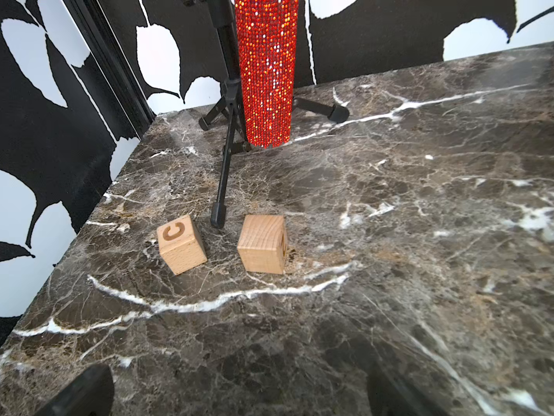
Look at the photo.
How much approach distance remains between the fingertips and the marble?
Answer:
Approximately 12 cm.
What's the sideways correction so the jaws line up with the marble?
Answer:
Right by 16 cm.
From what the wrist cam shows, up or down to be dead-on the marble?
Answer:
Up.
